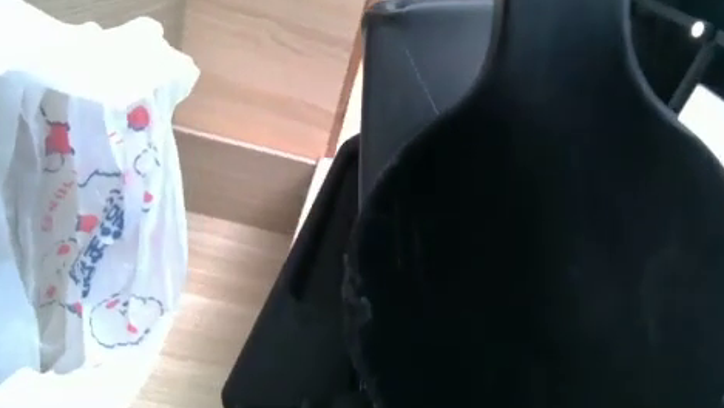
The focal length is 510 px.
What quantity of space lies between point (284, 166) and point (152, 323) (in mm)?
340

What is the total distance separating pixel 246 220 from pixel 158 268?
0.345 metres

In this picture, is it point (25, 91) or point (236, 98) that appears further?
point (236, 98)

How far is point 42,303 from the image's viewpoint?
0.501m

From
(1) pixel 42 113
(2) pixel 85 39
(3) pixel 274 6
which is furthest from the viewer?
(3) pixel 274 6

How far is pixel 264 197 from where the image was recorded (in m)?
0.835

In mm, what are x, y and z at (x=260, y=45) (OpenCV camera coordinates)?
(-146, -231, 741)

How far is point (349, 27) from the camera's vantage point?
2.364 feet

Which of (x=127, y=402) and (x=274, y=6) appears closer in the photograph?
(x=127, y=402)

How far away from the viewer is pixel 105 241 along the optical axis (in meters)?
0.490

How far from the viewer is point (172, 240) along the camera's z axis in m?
0.502

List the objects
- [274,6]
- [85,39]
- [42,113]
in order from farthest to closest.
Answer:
[274,6]
[42,113]
[85,39]

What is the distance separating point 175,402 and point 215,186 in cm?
35.4

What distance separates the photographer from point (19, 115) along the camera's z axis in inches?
16.32

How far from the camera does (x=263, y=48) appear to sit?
742 mm

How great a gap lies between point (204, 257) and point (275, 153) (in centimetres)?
18.6

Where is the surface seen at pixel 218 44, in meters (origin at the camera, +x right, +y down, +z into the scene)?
(-0.205, -0.232, 0.743)

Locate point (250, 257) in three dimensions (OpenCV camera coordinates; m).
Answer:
(-0.166, 0.080, 0.797)

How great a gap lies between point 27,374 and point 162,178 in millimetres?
200

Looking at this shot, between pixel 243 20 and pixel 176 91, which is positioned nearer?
pixel 176 91

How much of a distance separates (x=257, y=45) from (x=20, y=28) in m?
0.443

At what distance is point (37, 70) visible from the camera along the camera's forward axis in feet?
1.090

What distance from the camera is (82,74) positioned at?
344 mm
